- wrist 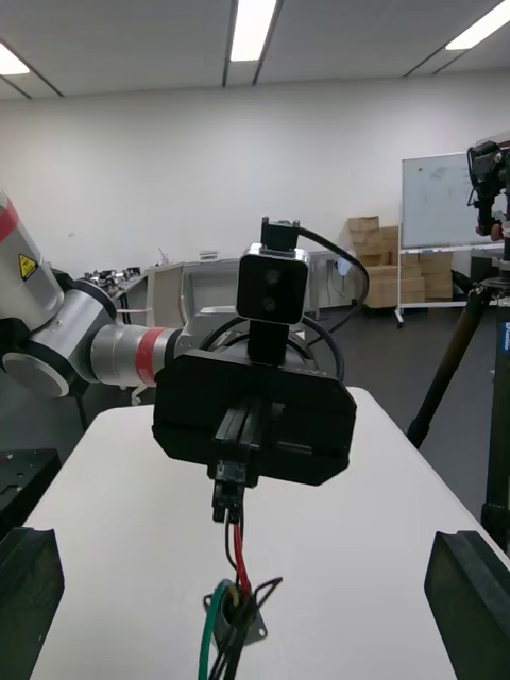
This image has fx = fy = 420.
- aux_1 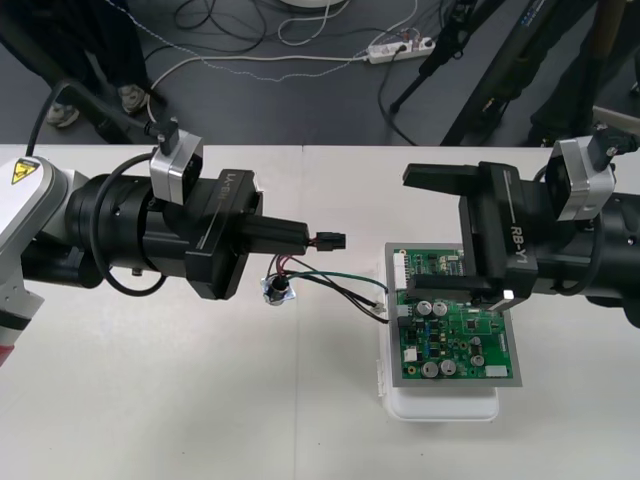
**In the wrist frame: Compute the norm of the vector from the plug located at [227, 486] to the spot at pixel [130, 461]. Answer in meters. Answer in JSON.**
{"estimate_m": 0.77}

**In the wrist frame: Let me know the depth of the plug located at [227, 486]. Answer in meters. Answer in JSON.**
{"estimate_m": 0.16}

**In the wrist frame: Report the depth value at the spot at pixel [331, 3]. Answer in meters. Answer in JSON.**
{"estimate_m": 3.07}

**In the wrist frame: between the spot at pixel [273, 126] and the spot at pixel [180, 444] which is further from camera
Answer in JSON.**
{"estimate": "spot at pixel [273, 126]"}

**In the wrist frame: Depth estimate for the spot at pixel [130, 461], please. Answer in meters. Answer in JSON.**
{"estimate_m": 0.86}

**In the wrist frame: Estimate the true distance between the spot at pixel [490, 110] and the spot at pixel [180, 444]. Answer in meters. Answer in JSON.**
{"estimate_m": 5.80}

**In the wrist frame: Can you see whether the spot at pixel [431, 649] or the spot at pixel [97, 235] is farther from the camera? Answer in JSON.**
{"estimate": "spot at pixel [97, 235]"}

